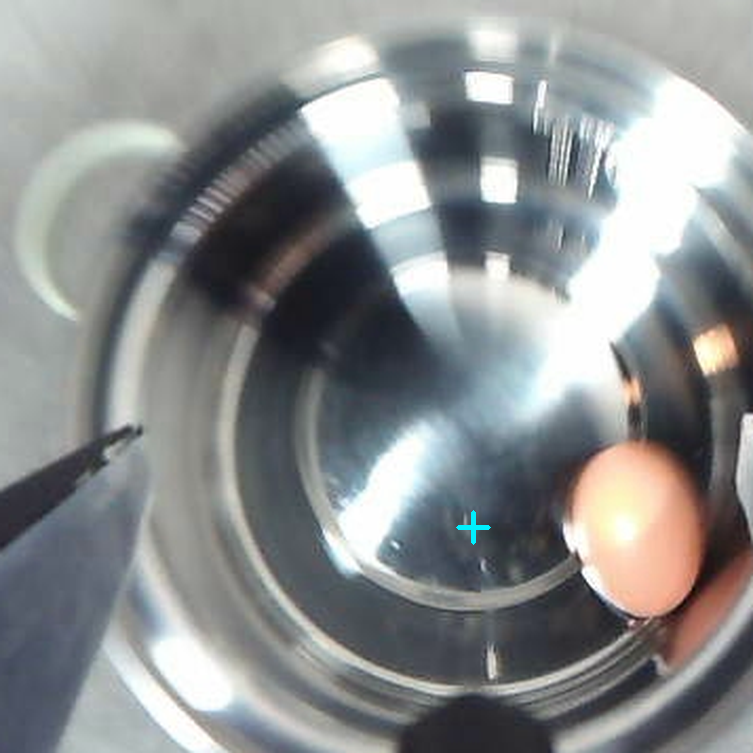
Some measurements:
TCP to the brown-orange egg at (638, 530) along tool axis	14.3 cm.
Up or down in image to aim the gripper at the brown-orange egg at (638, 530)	Down.
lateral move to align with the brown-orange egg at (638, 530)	Right: 5.7 cm.
